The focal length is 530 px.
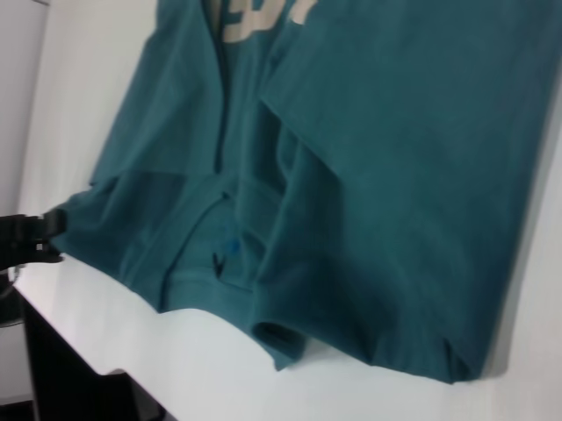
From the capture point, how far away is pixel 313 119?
294 millimetres

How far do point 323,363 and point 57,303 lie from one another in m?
0.46

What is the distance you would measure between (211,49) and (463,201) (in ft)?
0.77

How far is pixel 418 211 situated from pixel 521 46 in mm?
79

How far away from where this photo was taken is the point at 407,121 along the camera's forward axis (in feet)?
0.82

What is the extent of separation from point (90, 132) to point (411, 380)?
0.50 metres

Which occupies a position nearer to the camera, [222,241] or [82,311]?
[222,241]

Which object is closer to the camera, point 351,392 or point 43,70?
point 351,392

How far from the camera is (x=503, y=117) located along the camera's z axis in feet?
0.71

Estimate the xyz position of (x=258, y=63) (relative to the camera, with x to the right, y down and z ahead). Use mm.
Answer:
(-18, -96, 343)

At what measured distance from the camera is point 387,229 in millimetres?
254

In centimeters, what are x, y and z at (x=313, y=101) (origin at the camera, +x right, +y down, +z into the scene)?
(1.5, -6.2, 29.4)

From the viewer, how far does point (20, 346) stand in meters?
1.67

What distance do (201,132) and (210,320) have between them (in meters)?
0.14

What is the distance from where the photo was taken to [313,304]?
26.5 centimetres

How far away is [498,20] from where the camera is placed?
0.22 m

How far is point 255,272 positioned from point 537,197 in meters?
0.17

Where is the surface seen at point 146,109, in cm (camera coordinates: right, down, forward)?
(-11.4, -8.5, 43.8)

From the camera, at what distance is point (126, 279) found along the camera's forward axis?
0.45m

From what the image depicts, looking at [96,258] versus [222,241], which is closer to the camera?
[222,241]

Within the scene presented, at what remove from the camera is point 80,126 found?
648mm

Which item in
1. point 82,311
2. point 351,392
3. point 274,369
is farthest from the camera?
point 82,311

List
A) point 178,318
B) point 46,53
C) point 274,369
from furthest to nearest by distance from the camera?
point 46,53, point 178,318, point 274,369
